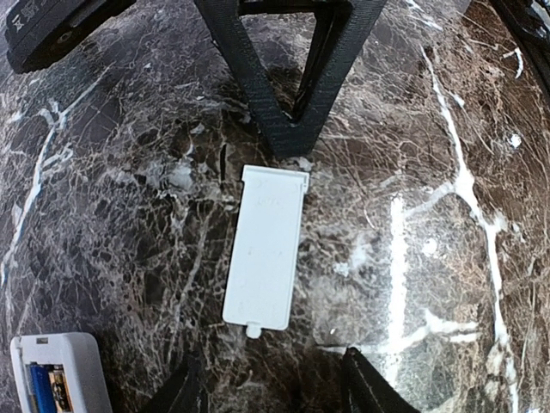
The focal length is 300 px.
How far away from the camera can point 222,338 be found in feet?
0.328

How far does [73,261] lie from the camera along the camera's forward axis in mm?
108

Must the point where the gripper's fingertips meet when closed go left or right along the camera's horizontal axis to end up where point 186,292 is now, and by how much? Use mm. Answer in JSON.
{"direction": "left", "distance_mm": 33}

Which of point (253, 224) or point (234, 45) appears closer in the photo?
point (234, 45)

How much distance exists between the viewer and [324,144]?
0.127 m

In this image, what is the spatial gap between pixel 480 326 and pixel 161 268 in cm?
13.8

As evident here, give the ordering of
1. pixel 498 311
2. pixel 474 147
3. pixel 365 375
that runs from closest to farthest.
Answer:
pixel 365 375, pixel 498 311, pixel 474 147

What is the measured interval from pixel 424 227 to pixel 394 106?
0.064 m

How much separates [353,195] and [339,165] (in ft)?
0.048

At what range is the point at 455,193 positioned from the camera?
0.120 meters

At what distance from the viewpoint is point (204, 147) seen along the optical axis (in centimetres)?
12.7

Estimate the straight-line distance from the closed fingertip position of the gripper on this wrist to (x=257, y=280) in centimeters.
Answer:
3.2

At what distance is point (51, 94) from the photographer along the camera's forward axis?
5.62 inches

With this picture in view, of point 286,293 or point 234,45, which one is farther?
point 286,293

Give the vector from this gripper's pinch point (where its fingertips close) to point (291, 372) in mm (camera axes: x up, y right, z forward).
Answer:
(-6, 6, 3)

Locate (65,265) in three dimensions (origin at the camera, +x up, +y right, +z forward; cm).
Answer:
(-2.6, -8.9, 10.8)

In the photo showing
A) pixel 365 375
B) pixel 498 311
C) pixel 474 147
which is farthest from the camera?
pixel 474 147

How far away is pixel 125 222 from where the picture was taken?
4.52 inches

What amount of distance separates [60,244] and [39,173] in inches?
1.81

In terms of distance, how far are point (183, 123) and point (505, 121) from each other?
0.188 m

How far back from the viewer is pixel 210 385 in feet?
0.245

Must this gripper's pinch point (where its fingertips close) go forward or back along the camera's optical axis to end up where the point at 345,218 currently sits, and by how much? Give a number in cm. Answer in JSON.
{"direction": "forward", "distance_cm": 2.3}

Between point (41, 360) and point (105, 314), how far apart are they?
34mm

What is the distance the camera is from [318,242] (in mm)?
112

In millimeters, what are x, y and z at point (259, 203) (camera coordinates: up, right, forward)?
(2, -3, 117)

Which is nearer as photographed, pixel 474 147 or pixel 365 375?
pixel 365 375

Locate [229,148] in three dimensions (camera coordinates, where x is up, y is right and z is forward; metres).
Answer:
(0.026, -0.016, 0.126)
